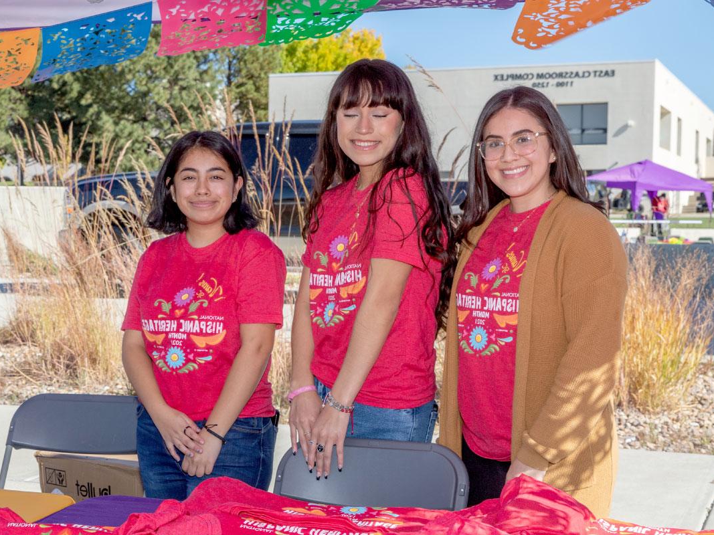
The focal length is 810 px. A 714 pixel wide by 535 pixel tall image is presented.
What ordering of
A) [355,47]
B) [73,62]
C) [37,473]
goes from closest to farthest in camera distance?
[73,62], [37,473], [355,47]

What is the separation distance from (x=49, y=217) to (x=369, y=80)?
16.2 feet

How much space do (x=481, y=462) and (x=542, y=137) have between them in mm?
886

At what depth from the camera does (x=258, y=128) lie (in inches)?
330

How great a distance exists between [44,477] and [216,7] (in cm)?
197

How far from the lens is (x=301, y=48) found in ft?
122

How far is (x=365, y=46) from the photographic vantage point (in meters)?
36.0

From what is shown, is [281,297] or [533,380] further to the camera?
[281,297]

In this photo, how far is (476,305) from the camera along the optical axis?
212cm

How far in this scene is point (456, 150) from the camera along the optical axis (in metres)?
31.3

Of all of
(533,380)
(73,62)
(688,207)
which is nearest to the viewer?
(533,380)

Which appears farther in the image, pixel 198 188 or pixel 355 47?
pixel 355 47

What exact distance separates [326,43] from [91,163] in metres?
31.5

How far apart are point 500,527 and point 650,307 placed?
4.25m

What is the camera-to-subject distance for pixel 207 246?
259cm

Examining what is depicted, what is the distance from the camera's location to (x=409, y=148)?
2.31m

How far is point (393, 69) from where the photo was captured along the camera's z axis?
2.30m

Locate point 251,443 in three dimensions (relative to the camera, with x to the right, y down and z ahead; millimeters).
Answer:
(-324, 540, 2492)

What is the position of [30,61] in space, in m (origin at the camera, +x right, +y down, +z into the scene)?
(-1.33, -0.84, 3.30)

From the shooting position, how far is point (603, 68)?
107ft

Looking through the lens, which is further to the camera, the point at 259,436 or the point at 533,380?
the point at 259,436

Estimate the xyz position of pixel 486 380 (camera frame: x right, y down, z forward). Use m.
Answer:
(0.34, 0.30, 2.12)

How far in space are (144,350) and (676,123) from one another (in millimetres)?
39836
